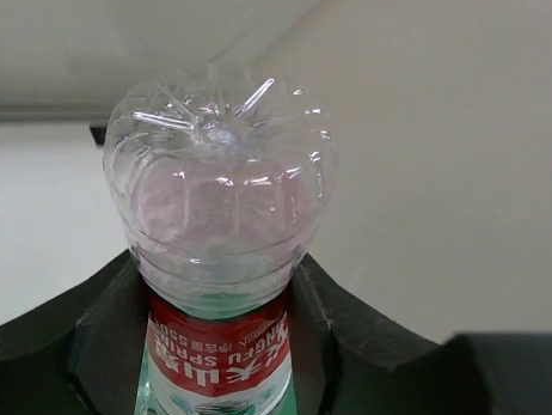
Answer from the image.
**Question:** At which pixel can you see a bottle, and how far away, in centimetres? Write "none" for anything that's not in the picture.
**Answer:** (216, 188), 11.6 cm

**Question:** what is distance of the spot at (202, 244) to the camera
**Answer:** 11.2 cm

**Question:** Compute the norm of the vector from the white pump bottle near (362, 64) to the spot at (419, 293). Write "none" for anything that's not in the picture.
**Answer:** none

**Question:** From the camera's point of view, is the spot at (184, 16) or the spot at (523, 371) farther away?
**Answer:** the spot at (184, 16)

